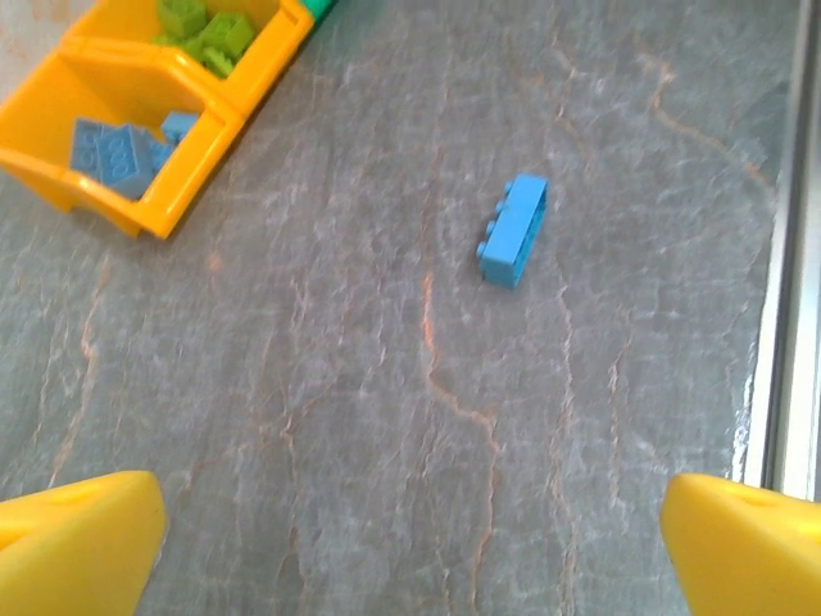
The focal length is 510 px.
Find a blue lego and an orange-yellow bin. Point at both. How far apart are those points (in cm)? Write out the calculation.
Blue lego: pixel (503, 256), depth ≈ 29.3 cm
Orange-yellow bin: pixel (107, 76), depth ≈ 41.8 cm
Gap across the image ≈ 34.8 cm
Depth gap = 41.8 − 29.3 = 12.5 cm
Distance = √(gap across the image² + depth gap²) = √(34.8² + 12.5²) = 37.0 cm
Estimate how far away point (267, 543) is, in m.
0.28
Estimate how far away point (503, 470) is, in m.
0.27
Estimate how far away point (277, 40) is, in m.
0.42
